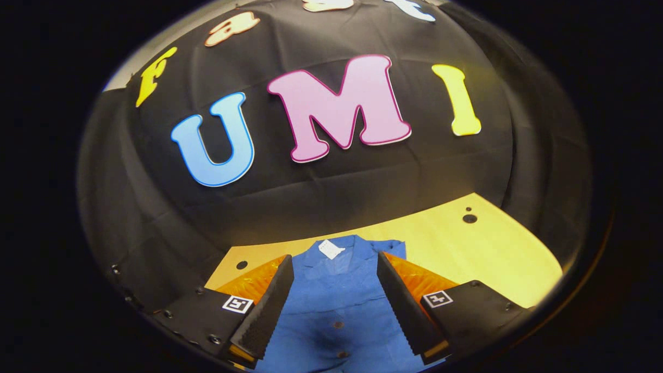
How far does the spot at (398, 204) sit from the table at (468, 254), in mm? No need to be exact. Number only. 324
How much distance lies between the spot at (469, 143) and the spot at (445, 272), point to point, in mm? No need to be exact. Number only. 506
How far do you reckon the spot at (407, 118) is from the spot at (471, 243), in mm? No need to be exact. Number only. 465
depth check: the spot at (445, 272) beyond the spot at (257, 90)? no
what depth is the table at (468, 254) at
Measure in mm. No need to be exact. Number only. 328
